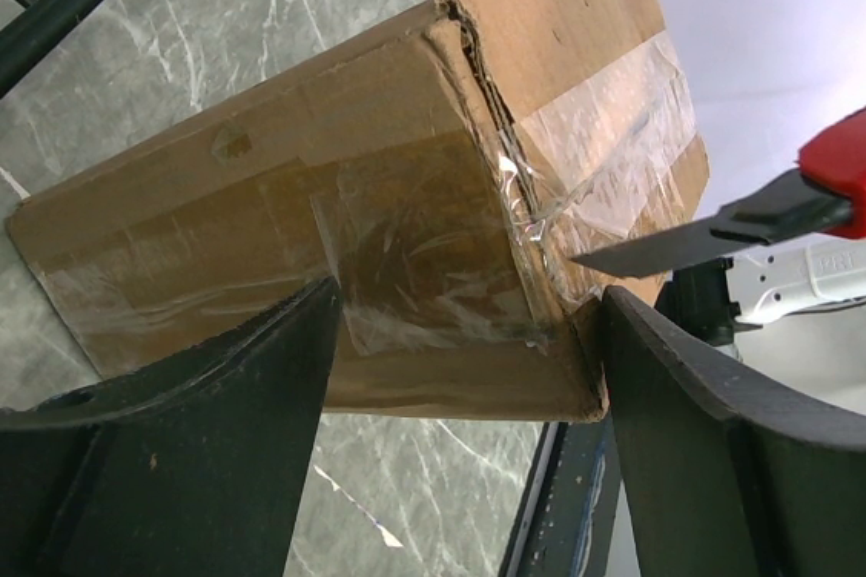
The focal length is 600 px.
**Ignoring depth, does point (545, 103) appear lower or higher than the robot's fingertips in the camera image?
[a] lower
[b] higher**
b

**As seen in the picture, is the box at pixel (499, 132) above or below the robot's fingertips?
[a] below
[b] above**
b

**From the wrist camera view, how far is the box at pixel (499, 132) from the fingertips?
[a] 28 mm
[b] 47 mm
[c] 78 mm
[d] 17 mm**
b

